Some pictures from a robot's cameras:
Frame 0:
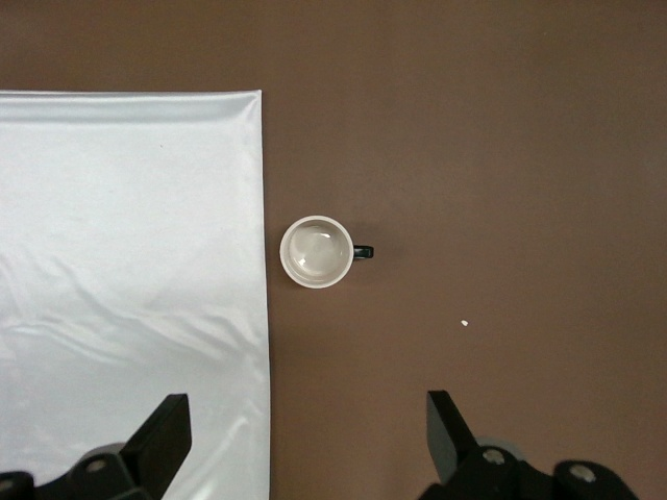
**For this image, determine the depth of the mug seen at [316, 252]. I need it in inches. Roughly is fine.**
24 inches

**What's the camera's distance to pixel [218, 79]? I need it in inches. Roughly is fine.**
23 inches

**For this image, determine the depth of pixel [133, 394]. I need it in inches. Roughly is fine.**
24 inches

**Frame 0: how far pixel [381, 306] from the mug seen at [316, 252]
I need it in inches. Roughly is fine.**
5 inches

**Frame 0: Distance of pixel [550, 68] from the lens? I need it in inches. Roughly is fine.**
24 inches

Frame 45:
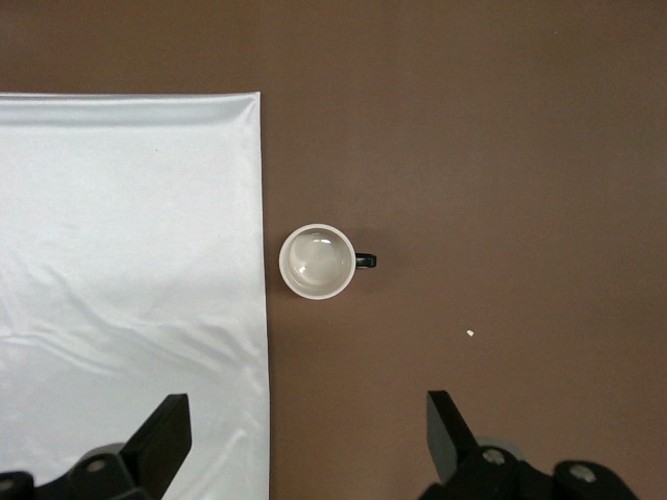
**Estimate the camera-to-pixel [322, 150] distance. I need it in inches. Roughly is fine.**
23 inches

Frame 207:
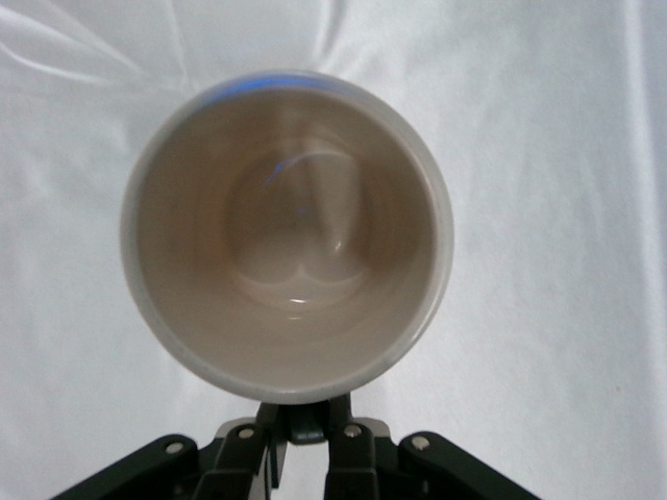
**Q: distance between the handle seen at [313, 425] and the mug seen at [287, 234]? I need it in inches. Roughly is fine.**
4 inches

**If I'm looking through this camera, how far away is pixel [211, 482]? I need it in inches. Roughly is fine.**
4 inches

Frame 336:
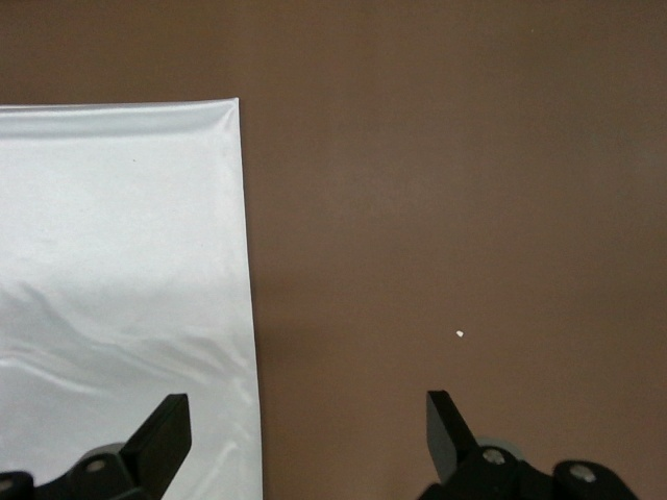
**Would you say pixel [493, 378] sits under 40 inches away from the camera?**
yes

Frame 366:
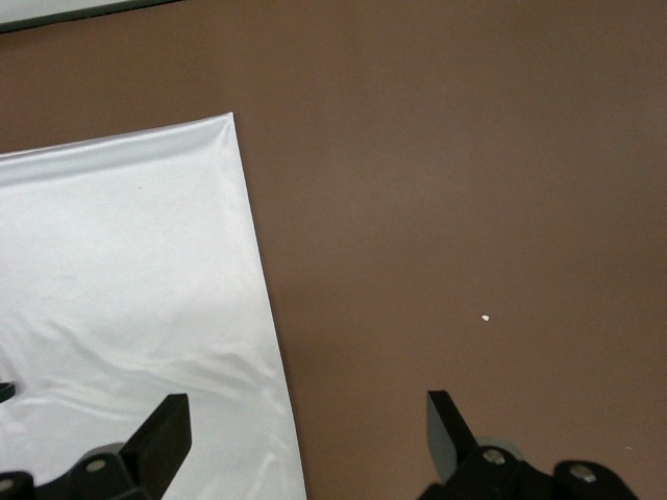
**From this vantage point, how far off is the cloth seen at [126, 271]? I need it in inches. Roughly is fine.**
22 inches

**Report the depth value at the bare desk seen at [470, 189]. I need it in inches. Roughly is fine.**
23 inches

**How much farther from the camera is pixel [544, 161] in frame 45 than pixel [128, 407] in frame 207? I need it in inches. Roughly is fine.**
12 inches

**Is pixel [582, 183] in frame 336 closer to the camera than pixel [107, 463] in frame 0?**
no

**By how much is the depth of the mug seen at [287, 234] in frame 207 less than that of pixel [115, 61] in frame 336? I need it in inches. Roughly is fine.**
14 inches

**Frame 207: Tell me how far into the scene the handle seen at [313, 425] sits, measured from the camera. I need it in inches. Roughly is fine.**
6 inches

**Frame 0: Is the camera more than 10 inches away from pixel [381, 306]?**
yes

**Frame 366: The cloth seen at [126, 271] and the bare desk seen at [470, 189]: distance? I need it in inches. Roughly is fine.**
20 inches

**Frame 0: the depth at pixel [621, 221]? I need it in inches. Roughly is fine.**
24 inches

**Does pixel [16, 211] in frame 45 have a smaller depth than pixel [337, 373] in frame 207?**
no

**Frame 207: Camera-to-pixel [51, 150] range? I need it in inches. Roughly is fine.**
11 inches

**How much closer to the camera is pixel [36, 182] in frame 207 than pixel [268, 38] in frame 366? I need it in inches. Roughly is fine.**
11 inches

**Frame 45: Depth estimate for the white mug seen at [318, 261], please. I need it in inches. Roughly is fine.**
23 inches

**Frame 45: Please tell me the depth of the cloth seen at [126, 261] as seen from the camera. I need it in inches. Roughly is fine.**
23 inches

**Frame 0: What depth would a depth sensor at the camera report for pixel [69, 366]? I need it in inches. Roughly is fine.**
23 inches

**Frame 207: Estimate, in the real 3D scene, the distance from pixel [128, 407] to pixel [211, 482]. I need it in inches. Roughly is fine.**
9 inches

